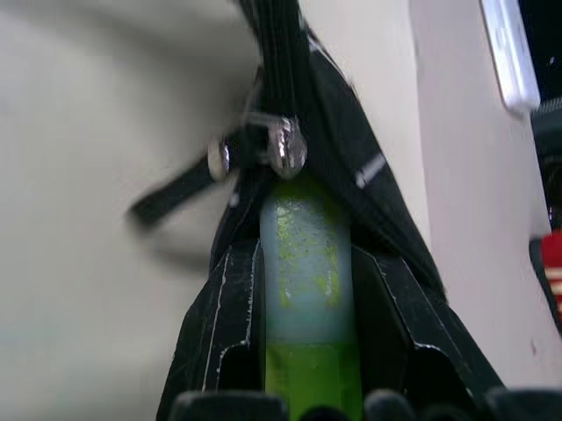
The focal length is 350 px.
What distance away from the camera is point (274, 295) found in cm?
8.5

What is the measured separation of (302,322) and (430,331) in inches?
1.25

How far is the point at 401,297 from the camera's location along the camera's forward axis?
0.215 feet

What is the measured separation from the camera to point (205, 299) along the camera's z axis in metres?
0.067

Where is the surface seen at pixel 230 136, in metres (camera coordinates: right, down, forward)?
(-0.012, -0.019, 0.088)

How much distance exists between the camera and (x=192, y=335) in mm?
61

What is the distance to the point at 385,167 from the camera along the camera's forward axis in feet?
0.296

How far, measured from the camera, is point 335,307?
0.083m

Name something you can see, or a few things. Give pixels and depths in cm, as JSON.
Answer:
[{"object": "highlighter", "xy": [306, 264], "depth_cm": 8.6}]

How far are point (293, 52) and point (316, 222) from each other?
0.041 m

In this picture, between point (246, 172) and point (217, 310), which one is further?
point (246, 172)

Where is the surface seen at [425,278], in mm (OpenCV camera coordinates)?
(34, 16, 79)

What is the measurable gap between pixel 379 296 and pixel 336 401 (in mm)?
29

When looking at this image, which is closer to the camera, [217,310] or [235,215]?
[217,310]

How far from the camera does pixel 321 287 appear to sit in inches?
3.32

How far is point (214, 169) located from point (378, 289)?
50 millimetres

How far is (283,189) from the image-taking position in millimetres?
92
